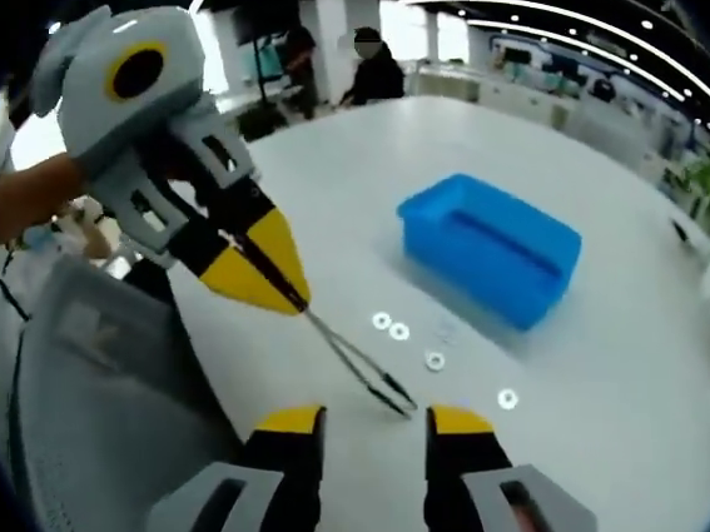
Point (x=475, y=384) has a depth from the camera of 17.4 cm.
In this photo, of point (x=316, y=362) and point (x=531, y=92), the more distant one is point (x=531, y=92).
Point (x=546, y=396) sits 15.3 cm from the camera.
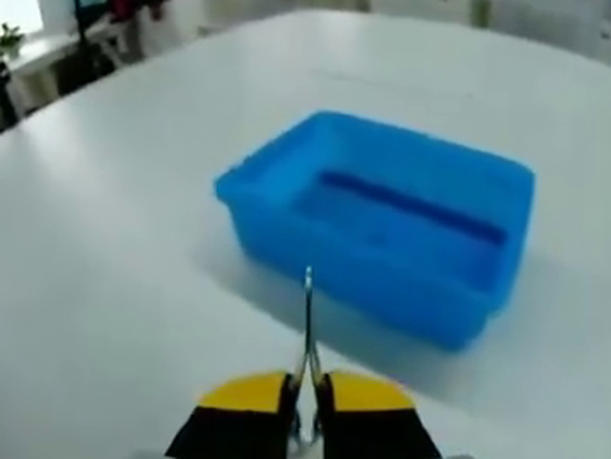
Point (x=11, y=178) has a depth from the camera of 35.1 cm.
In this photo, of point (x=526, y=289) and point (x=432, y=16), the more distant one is point (x=432, y=16).
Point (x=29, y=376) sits 16.4 cm from the camera.
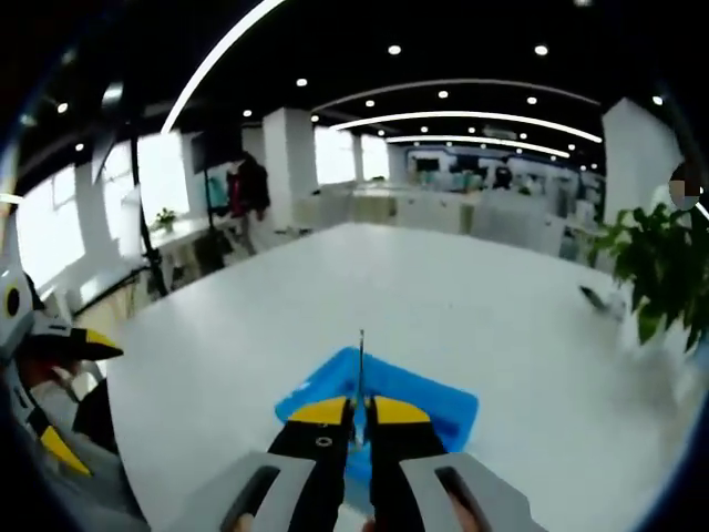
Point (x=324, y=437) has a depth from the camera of 6.5 cm.
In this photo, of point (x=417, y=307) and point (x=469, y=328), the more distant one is point (x=417, y=307).
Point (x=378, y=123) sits 454.1 cm from the camera.
